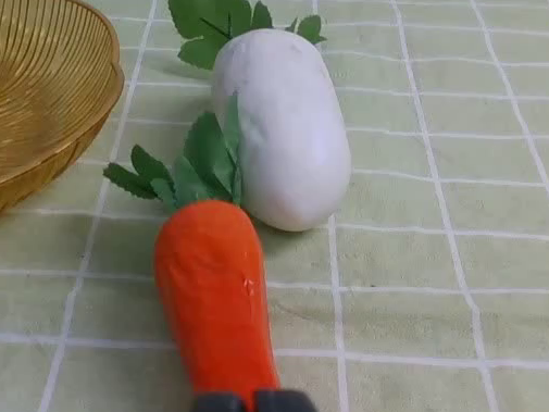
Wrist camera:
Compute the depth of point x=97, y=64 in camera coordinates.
455 millimeters.
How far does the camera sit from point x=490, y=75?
527 millimeters.
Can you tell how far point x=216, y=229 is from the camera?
325 millimeters.
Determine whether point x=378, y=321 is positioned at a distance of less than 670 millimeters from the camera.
Yes.
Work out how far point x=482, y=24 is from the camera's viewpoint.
582 millimeters.
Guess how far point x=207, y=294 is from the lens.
309 millimeters.
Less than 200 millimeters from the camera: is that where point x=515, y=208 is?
No.
